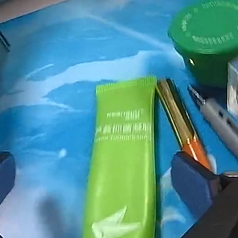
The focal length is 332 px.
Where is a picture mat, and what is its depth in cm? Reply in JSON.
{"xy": [58, 51], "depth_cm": 24.3}
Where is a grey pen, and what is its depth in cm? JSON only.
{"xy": [224, 126], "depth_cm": 15.5}
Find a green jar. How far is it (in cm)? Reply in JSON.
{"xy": [214, 37], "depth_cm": 15.4}
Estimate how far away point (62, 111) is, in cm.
20.6
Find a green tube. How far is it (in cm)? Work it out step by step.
Position in the image: (123, 161)
Edges: (90, 162), (155, 163)
Size in the image = sqrt((155 - 90)^2 + (163 - 162)^2) = 65 px
True size: about 3.4 cm
Distance from the camera = focal length * true size / size in the image = 332 * 3.4 / 65 = 17.4 cm
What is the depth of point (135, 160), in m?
0.159
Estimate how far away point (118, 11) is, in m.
0.251
